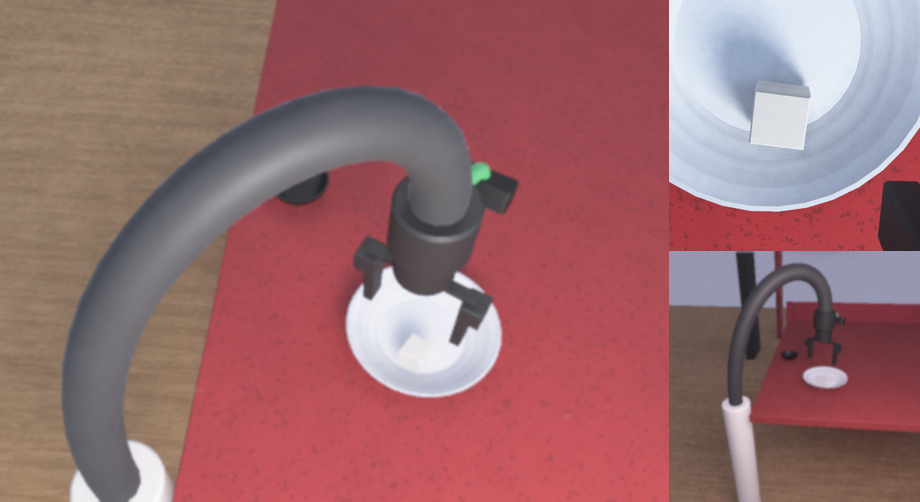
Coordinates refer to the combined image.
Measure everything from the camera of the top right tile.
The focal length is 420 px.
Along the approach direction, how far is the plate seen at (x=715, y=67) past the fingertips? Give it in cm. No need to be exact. 11 centimetres.
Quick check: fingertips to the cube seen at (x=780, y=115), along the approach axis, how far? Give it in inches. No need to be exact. 3 inches.
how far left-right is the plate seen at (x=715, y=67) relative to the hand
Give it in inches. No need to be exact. Left by 1 inch.
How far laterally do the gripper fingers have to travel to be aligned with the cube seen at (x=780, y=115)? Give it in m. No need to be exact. Right by 0.01 metres.
